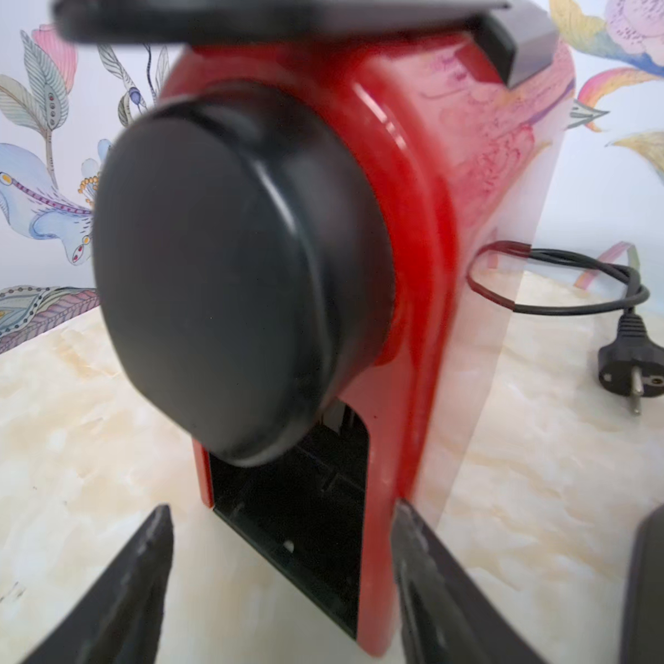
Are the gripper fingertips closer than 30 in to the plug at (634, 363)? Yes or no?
yes

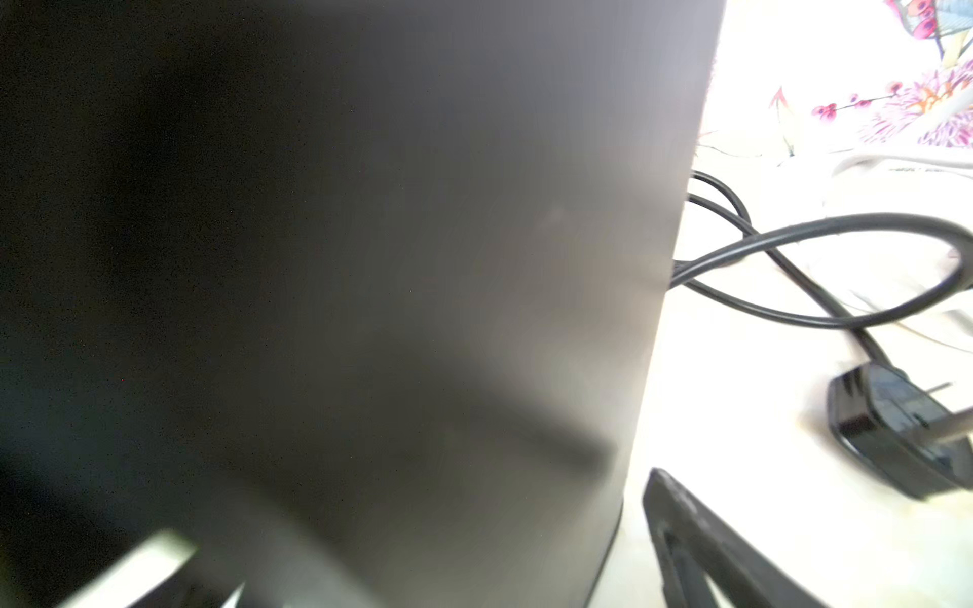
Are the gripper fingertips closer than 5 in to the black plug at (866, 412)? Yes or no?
no

